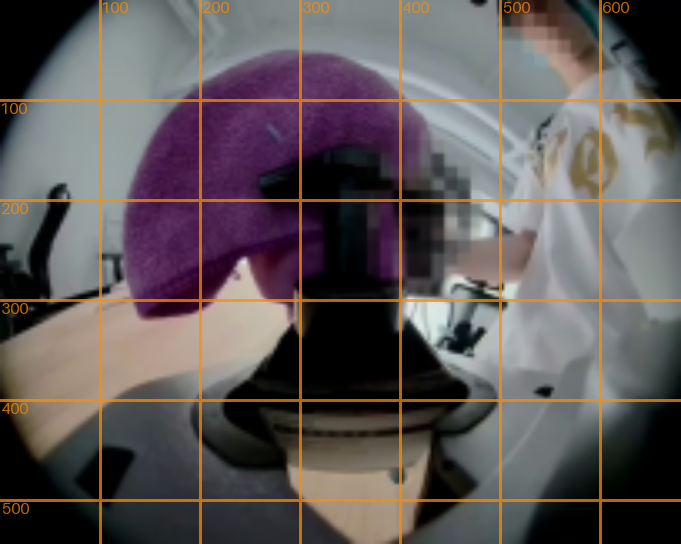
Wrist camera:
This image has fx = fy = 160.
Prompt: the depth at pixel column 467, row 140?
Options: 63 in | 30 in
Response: 30 in

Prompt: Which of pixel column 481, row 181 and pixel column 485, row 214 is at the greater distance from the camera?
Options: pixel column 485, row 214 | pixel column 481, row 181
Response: pixel column 485, row 214

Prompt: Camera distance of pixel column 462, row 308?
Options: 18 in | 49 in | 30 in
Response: 49 in

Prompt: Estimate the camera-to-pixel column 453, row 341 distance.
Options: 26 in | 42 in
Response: 26 in

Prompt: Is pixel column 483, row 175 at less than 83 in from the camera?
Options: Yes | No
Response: Yes

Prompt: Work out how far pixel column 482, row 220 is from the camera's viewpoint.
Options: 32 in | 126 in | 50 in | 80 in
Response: 50 in

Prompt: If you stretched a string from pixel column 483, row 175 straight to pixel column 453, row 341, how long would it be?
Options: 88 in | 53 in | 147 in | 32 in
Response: 53 in

